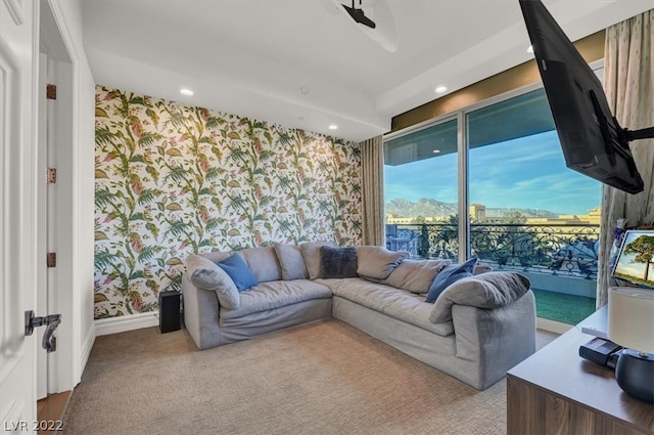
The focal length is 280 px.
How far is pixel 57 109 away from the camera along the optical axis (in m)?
1.97

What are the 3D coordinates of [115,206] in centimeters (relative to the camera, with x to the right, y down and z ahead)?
(-227, -12, 306)

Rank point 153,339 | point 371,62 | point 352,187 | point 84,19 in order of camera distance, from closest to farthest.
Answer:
point 84,19, point 153,339, point 371,62, point 352,187

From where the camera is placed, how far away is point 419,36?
9.49 ft

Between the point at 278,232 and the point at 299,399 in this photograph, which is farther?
the point at 278,232

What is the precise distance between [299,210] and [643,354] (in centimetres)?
381

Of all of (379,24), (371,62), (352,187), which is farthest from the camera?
(352,187)

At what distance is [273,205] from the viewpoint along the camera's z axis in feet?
13.5

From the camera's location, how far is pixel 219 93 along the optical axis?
318 cm

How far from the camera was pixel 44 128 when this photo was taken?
6.23 ft

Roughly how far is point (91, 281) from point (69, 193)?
3.77 feet

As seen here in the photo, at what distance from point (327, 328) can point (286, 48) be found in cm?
307

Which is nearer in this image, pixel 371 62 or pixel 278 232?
pixel 371 62

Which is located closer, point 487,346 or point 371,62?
point 487,346

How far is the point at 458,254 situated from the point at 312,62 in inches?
120

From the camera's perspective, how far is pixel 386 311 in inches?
104

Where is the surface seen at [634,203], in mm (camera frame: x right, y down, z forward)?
(2513, -117, 2330)

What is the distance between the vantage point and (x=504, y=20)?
2.65 meters

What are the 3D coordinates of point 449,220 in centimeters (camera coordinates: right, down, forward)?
(169, 4, 393)

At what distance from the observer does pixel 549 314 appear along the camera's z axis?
312 cm

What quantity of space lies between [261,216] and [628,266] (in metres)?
3.63

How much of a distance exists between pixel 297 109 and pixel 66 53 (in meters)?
2.21

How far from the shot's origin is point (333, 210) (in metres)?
4.80
